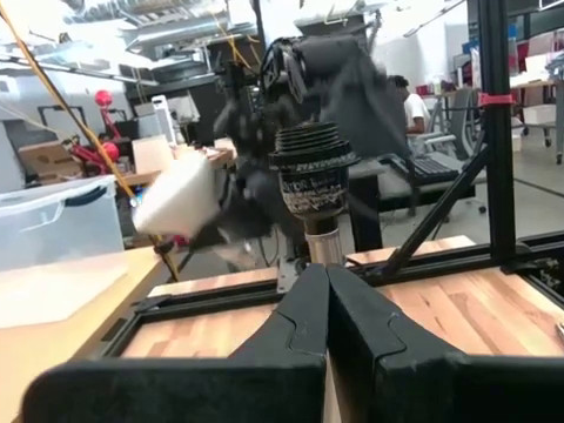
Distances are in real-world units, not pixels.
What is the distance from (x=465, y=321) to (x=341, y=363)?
0.57 m

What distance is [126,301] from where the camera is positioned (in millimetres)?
877

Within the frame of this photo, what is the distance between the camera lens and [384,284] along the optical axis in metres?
0.73

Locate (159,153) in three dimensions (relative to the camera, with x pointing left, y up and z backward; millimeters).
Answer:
(760, 361, -2392)

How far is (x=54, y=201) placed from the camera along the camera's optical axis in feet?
2.54

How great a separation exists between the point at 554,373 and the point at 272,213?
0.31 meters

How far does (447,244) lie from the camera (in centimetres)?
85.3

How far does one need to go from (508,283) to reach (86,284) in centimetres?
88.2

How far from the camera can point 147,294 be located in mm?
966

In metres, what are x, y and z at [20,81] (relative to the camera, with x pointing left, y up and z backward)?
(3.399, 1.692, -5.046)

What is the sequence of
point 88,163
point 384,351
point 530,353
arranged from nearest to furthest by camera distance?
point 384,351
point 530,353
point 88,163

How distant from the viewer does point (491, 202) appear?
687mm

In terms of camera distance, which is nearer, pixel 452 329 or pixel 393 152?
pixel 393 152

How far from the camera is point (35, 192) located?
1045mm

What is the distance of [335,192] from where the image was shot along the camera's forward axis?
208mm

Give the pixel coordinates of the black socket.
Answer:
(311,173)

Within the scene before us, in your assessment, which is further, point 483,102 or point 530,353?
point 483,102

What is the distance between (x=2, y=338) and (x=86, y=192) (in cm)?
33.9
